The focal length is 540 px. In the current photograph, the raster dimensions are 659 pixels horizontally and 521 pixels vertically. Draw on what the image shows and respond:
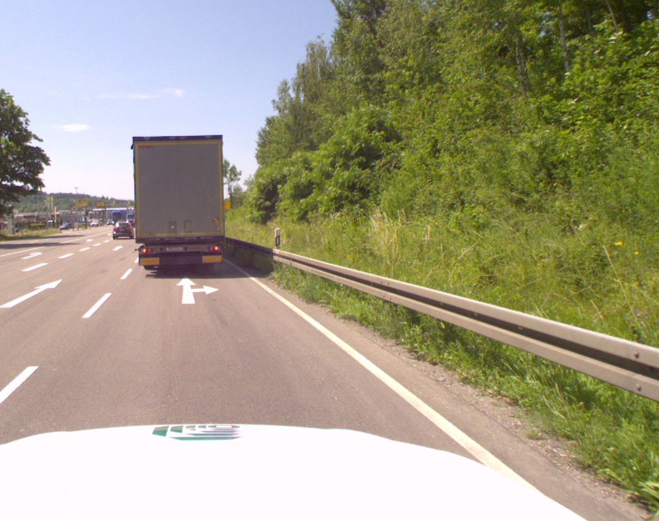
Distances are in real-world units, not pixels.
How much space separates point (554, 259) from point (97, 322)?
7.27m

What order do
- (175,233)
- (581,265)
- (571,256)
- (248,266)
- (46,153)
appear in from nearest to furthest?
(581,265)
(571,256)
(175,233)
(248,266)
(46,153)

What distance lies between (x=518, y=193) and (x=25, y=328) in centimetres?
1108

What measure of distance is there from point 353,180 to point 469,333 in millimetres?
16428

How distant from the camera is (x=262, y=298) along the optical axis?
1056cm

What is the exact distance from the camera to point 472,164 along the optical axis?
18.0m

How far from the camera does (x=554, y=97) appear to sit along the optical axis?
15570 mm

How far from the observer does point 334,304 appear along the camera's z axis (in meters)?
9.48

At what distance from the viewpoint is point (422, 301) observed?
6.60 meters

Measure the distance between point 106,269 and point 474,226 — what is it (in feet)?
36.1

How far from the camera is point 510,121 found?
16403 millimetres

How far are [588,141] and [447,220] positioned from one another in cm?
379

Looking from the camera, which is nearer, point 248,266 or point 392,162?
point 248,266

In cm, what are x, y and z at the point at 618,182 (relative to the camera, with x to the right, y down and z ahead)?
(471, -138, 1082)

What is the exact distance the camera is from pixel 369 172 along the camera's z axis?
2160 cm

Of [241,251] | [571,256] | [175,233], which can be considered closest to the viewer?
[571,256]

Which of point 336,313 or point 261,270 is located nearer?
point 336,313

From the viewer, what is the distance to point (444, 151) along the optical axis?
18860mm

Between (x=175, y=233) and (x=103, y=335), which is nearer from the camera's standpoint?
(x=103, y=335)

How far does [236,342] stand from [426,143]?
14.9m

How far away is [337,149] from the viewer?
2457 centimetres

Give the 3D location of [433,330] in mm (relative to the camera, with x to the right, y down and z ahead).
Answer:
(1109, 800, 6987)

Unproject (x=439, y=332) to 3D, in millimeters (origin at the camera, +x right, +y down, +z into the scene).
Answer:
(1082, 758, 6445)
